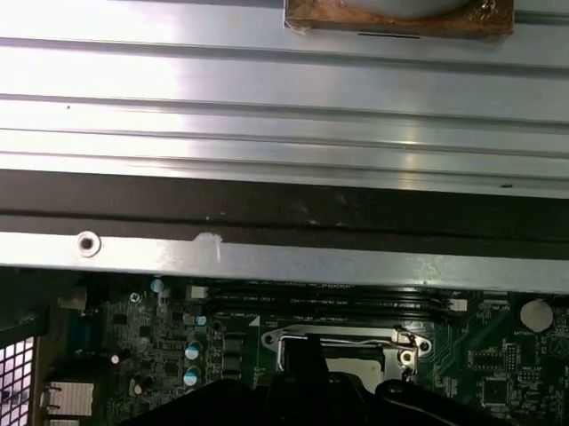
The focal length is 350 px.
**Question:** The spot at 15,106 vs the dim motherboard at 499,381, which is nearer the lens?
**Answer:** The dim motherboard at 499,381.

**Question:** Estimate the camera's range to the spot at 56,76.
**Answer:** 24.6 cm.

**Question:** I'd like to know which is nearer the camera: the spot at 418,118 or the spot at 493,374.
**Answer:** The spot at 493,374.

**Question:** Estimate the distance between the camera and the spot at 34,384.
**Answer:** 17.4 cm.

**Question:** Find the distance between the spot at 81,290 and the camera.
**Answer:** 18.7 cm.

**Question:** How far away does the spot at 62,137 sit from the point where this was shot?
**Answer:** 24.8 cm.

